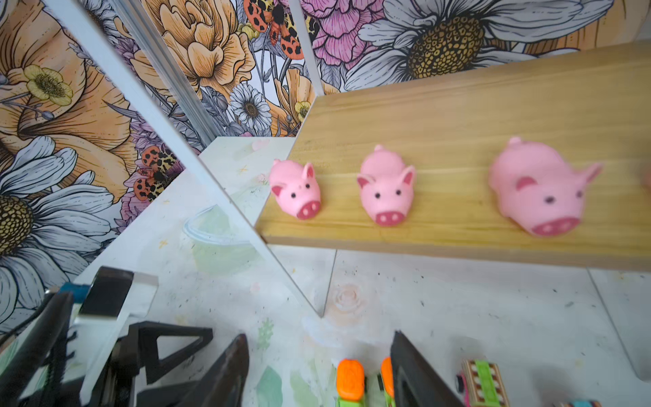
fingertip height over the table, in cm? 18.0
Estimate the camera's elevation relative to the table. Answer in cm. 28.0
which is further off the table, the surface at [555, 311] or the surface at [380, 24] surface at [380, 24]
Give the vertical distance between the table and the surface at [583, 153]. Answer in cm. 16.4
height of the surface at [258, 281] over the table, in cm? 0.0
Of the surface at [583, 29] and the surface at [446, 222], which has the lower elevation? surface at [583, 29]
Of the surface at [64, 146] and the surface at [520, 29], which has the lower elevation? surface at [520, 29]
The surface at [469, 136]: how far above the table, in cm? 16.3
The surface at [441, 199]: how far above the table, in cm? 16.3
